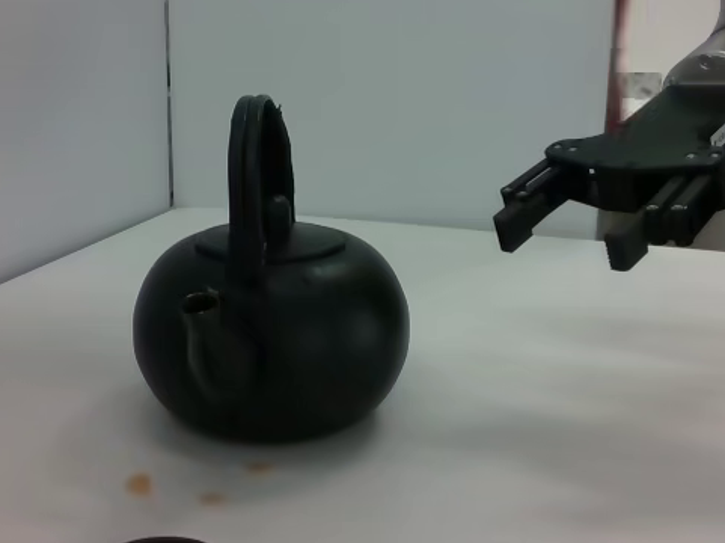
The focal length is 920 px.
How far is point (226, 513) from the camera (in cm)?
37.0
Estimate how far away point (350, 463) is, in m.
0.407
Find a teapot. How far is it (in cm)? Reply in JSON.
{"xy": [270, 322], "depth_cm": 39.3}
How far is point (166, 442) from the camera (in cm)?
43.0
